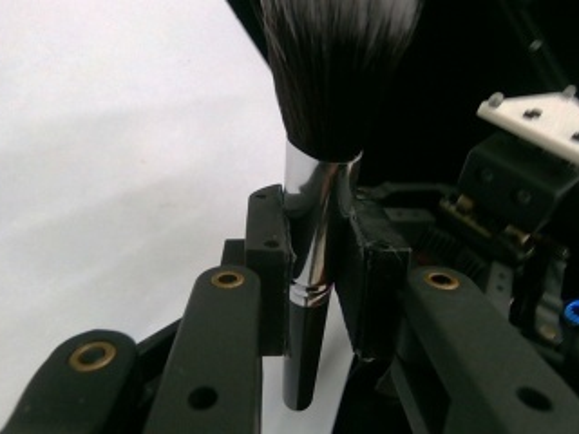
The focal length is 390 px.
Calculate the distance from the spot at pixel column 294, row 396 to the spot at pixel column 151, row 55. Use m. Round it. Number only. 0.30
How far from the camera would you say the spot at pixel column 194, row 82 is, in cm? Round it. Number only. 36
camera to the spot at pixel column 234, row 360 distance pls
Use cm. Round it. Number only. 6
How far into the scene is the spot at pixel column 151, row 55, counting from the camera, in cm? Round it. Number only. 32
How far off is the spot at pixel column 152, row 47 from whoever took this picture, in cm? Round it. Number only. 33
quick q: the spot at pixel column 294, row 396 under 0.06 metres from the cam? no
